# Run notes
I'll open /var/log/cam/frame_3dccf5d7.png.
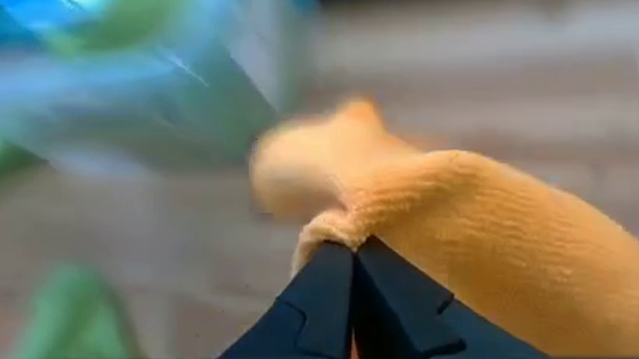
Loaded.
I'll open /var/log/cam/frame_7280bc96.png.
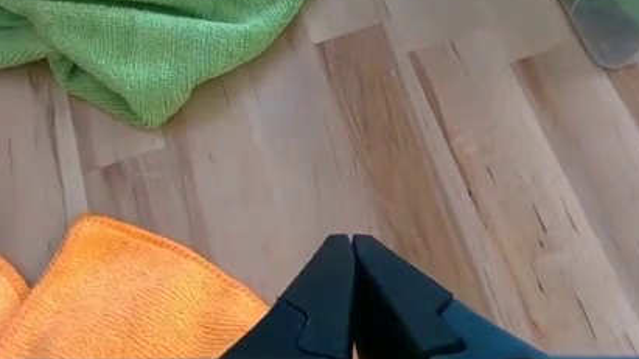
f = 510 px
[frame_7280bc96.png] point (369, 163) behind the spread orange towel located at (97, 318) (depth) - 3.7 centimeters.
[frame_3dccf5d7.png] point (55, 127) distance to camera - 33.5 centimeters.
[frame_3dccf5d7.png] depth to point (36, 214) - 42.4 centimeters.
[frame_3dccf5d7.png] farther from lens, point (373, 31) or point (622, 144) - Point (373, 31).
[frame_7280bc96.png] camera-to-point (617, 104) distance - 25.1 centimeters.
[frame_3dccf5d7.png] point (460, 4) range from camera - 36.2 centimeters.
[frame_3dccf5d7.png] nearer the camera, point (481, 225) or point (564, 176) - Point (481, 225).
